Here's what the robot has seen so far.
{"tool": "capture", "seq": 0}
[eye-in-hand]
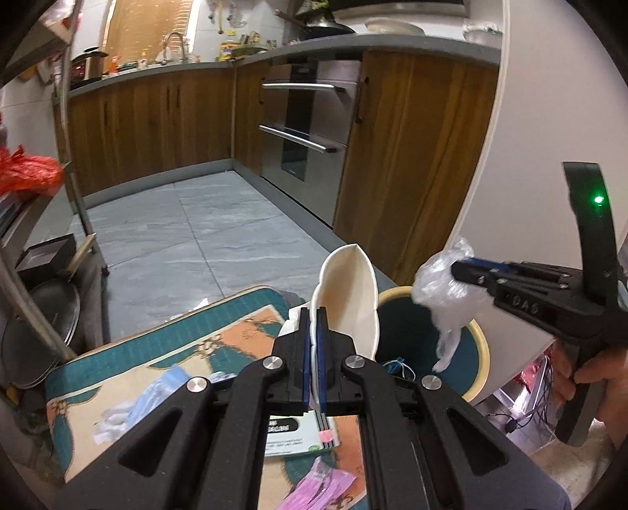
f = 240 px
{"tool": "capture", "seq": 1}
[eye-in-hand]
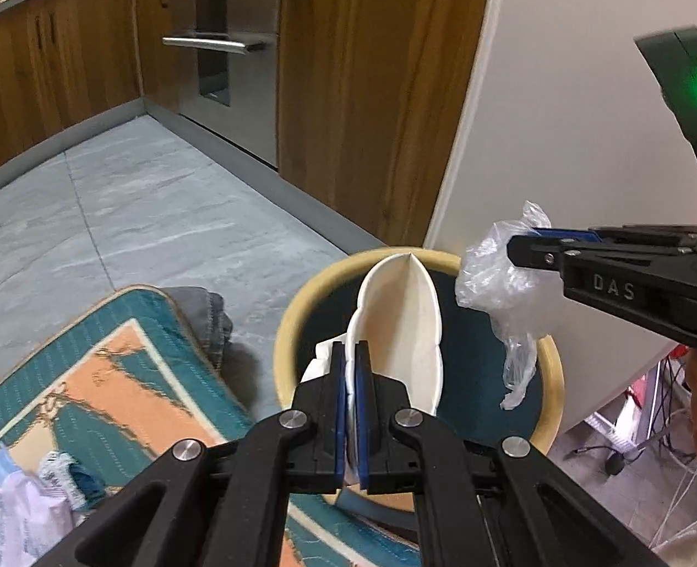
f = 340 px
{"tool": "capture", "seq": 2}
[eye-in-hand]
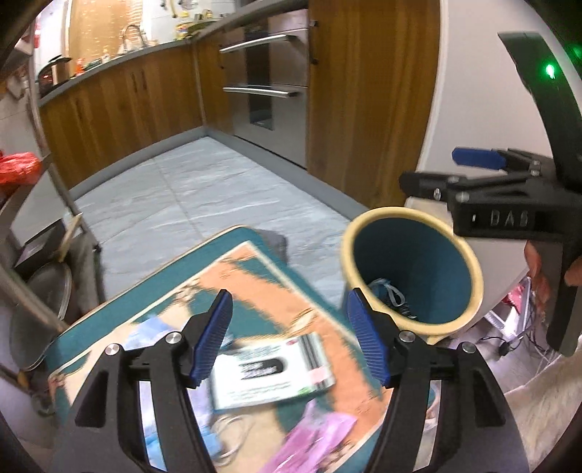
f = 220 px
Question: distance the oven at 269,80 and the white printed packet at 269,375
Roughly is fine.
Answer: roughly 90 centimetres

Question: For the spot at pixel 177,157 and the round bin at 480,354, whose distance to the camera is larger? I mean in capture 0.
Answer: the spot at pixel 177,157

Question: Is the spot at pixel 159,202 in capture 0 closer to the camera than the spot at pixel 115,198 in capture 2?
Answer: no

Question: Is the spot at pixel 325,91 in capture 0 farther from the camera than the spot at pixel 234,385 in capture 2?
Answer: yes

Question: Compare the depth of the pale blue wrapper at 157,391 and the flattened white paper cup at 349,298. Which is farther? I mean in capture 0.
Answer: the pale blue wrapper

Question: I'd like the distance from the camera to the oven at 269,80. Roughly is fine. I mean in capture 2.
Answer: roughly 70 centimetres

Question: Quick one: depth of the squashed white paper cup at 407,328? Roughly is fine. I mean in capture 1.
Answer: roughly 14 centimetres

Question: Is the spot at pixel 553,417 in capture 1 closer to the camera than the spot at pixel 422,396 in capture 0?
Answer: no

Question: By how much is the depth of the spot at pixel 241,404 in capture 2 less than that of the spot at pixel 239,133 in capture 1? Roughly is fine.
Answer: 58 centimetres

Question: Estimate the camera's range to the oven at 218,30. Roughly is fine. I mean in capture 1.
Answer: roughly 60 centimetres

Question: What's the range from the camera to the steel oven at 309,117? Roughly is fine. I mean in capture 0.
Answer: roughly 78 centimetres

